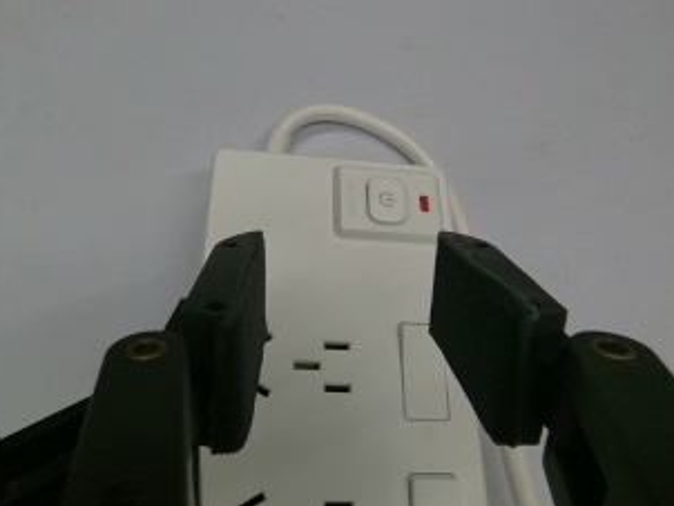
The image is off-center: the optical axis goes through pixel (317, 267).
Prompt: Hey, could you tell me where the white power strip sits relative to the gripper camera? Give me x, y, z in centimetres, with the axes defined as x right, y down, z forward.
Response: (1.1, 5.4, 13.4)

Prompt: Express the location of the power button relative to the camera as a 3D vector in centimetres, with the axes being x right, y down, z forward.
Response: (2.4, -2.1, 16.7)

